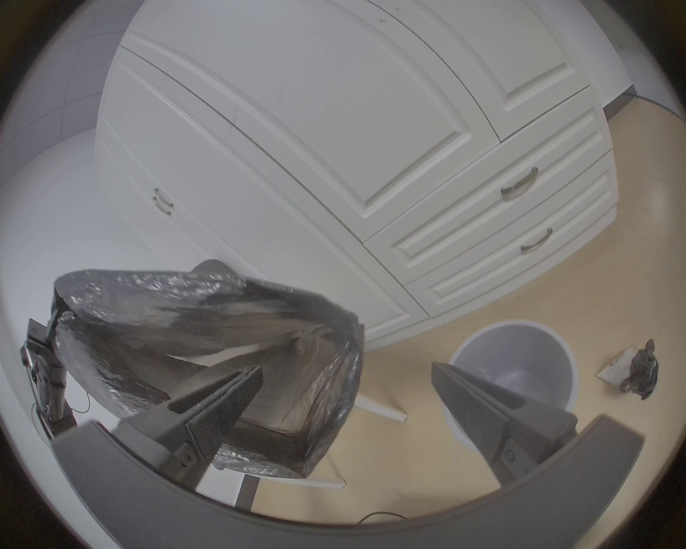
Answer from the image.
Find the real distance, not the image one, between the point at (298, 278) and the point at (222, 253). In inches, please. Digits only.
12
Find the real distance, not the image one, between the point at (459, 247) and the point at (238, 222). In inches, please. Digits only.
24
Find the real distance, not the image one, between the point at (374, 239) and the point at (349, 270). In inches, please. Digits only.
5
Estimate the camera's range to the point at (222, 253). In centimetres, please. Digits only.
58
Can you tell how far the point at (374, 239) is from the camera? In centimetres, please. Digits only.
45
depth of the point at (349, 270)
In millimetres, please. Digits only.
533
